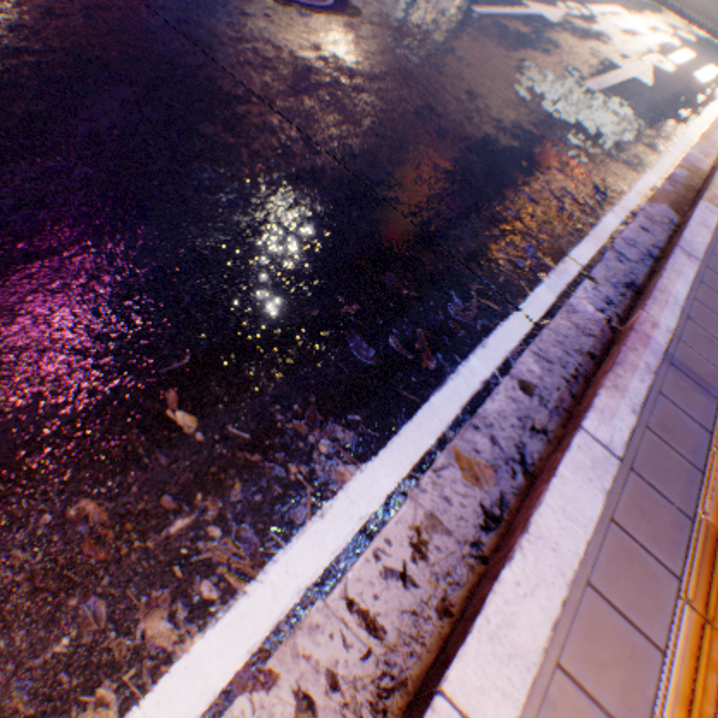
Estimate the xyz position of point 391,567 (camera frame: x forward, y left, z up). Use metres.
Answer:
(2.03, -0.11, -0.72)

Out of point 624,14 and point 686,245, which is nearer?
point 686,245

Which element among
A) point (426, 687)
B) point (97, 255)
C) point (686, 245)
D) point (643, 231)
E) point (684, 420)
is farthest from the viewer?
point (643, 231)

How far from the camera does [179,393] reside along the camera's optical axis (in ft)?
6.97

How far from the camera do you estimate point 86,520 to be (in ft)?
5.71

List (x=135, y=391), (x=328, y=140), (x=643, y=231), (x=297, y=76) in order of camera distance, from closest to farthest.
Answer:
1. (x=135, y=391)
2. (x=328, y=140)
3. (x=297, y=76)
4. (x=643, y=231)

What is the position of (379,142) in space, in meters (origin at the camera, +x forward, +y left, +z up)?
(4.05, -0.15, 1.66)

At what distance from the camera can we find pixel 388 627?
6.23ft

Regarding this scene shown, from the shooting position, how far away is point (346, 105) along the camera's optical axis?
13.8 feet

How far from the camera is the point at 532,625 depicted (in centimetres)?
188

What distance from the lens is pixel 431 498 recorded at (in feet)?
7.45

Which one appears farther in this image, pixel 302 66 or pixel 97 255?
pixel 302 66

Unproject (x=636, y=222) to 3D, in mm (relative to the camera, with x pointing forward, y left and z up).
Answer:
(4973, -2541, 1270)

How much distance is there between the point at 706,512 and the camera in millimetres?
2544

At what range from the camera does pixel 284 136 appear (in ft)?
11.7

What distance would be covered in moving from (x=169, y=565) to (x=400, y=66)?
5066 millimetres

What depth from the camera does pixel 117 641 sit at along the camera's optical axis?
1.60 meters

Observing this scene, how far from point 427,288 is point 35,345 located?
198 cm

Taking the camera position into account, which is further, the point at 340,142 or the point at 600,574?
the point at 340,142

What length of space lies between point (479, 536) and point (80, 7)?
4.16m

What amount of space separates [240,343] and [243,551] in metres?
0.87

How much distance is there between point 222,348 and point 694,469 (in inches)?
90.4

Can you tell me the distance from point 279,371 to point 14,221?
4.27ft
